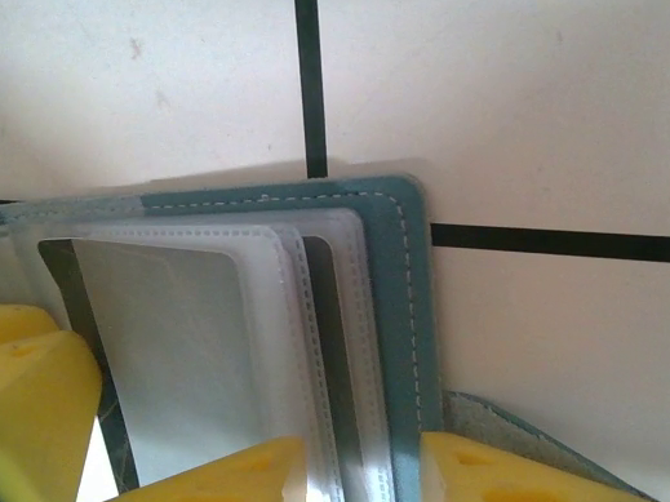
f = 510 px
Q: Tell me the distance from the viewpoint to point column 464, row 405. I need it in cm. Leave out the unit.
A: 9.2
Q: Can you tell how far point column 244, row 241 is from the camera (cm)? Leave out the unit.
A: 8.3
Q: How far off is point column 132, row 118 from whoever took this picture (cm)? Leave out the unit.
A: 10.2
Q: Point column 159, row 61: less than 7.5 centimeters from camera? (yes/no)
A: no
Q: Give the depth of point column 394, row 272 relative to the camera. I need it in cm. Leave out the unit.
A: 8.5
